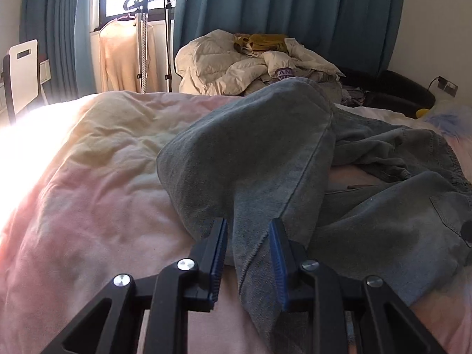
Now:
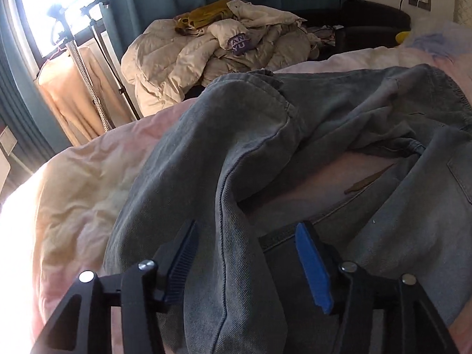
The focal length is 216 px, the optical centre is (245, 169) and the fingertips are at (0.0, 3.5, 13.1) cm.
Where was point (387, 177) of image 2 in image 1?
[379, 186]
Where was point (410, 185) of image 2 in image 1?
[397, 189]
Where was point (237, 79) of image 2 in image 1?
[301, 81]
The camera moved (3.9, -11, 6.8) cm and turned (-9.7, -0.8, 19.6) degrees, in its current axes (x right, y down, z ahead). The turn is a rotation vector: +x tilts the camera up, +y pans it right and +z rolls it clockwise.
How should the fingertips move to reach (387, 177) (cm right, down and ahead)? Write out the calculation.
Same point in image 1: (379, 186)
Lens distortion: too large to triangulate
Estimated depth ≈ 21.5 cm
Right of the camera ≈ 16.8 cm
Down from the camera ≈ 1.0 cm
Offset = (right, down, depth) - fingertips = (16.8, 1.0, 21.5) - (0.0, 3.5, 13.1) = (16.8, -2.5, 8.4) cm
Between the fingers? no
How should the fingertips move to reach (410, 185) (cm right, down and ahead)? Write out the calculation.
Same point in image 1: (397, 189)
Lens distortion: too large to triangulate
Estimated depth ≈ 19.5 cm
Right of the camera ≈ 19.0 cm
Down from the camera ≈ 2.0 cm
Offset = (right, down, depth) - fingertips = (19.0, 2.0, 19.5) - (0.0, 3.5, 13.1) = (19.0, -1.5, 6.4) cm
Between the fingers? no
